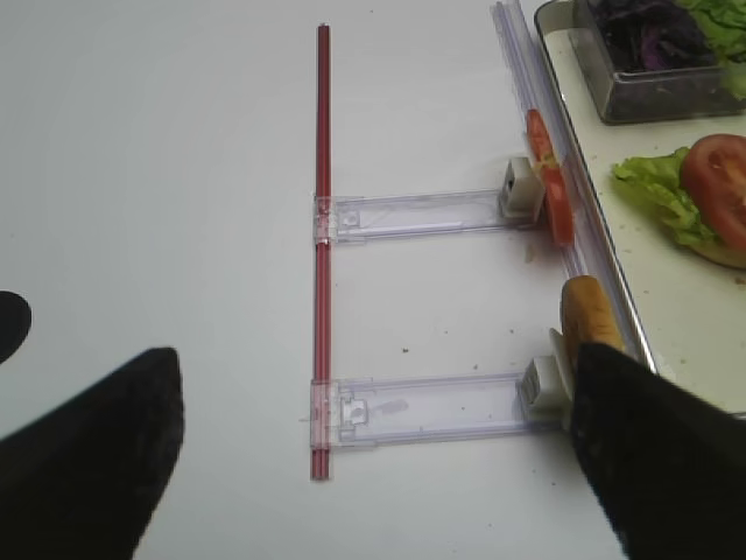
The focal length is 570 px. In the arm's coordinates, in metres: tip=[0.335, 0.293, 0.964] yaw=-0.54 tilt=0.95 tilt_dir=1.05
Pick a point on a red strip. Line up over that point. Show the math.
Red strip: at (321, 233)
Going straight down, the gripper lands at: (383, 524)
Error right in the picture ≈ -0.037 m
Error up in the picture ≈ 0.168 m
Picture right, in the arm's axes = (cos(yaw), sin(yaw)) = (cos(-0.54), sin(-0.54)) = (0.858, -0.514)
Picture up, in the arm's axes = (-sin(yaw), cos(yaw)) = (0.514, 0.858)
Move = error right × picture right + error up × picture up = -0.037 × (0.858, -0.514) + 0.168 × (0.514, 0.858) = (0.055, 0.163) m
Target = tip + move = (0.335, 0.293) + (0.055, 0.163) = (0.390, 0.456) m
Length of the move = √(0.055² + 0.163²) = 0.172 m
Lined up before the move (within 0.02 m)? 0.172 ≥ 0.02, so no
